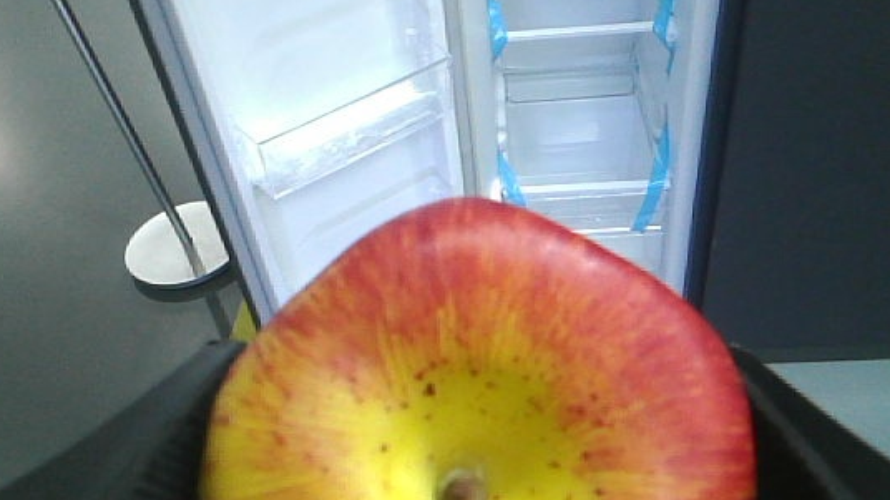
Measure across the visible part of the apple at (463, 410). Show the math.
Real span ≈ 6.2 cm
Edge pixels: (213, 410), (749, 410)
Span in pixels = 749 - 213 = 536 px
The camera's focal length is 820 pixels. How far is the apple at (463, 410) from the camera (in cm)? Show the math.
Distance = focal length × real span / span in pixels = 820 × 6.2 / 536 = 9.5 cm
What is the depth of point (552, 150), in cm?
167.7
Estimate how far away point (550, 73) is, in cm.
174.5
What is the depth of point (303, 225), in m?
1.086
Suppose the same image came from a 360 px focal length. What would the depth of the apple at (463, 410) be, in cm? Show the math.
Distance = focal length × real span / span in pixels = 360 × 6.2 / 536 = 4.2 cm
